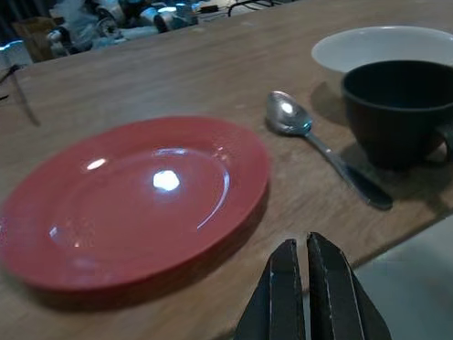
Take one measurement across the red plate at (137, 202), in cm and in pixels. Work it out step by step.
Actual size ≈ 20.3 cm
Endpoints: (3, 266), (261, 144)
Size in the image = sqrt((261 - 3)^2 + (266 - 144)^2) = 285 px
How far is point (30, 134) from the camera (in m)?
0.425
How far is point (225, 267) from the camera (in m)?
0.239
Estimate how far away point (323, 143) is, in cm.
34.5
